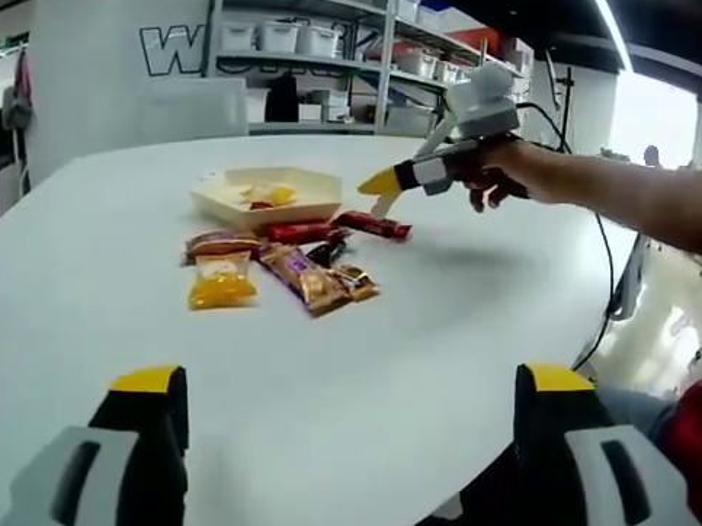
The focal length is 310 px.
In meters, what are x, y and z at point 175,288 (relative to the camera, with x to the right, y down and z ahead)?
(-0.149, 0.024, 0.232)

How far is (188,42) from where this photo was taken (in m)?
1.800

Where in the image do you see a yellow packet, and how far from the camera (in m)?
(223, 281), 0.224 m

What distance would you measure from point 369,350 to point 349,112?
2942mm

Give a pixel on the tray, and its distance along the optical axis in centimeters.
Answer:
(314, 183), 46.9 centimeters

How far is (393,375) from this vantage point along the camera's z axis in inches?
7.21

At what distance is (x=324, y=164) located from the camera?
0.690 meters

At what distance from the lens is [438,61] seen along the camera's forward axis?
262.7 cm

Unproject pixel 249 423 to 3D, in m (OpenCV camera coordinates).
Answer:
(-0.053, 0.086, 0.141)

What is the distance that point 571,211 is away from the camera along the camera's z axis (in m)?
0.598

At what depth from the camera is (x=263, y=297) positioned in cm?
24.0

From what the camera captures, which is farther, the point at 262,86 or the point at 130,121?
the point at 262,86

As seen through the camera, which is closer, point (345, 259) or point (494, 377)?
point (494, 377)

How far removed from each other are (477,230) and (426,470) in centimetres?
35.4

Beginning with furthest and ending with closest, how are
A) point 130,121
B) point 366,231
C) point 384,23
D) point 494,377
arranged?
1. point 384,23
2. point 130,121
3. point 366,231
4. point 494,377

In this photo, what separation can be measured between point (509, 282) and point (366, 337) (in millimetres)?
177

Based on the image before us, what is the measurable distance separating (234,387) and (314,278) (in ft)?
0.368

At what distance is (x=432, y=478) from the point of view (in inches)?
4.77

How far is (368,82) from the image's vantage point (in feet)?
9.062
